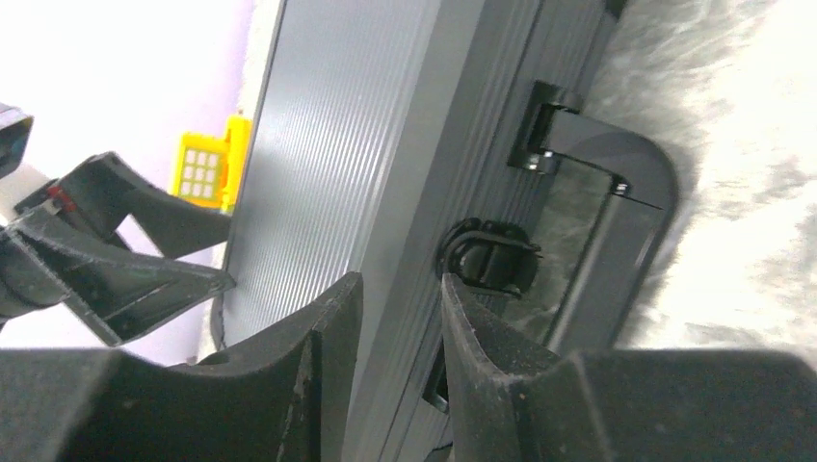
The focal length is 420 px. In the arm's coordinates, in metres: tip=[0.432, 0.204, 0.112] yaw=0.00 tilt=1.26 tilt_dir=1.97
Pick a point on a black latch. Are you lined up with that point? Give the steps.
Black latch: at (488, 254)
Going straight down, the gripper lands at: (512, 289)
Error right in the image ≈ 0.000 m
Error up in the image ≈ 0.014 m
Image right, in the arm's axes = (cos(yaw), sin(yaw)) = (cos(0.00), sin(0.00)) = (1.000, 0.000)
Image up, in the arm's axes = (-sin(yaw), cos(yaw)) = (0.000, 1.000)
Move = error right × image right + error up × image up = 0.000 × (1.000, 0.000) + 0.014 × (0.000, 1.000) = (0.000, 0.014) m
New position = tip + move = (0.432, 0.204) + (0.000, 0.014) = (0.432, 0.218) m
Length of the move = √(0.000² + 0.014²) = 0.014 m
Lined up (within 0.02 m)? 0.014 < 0.02, so yes
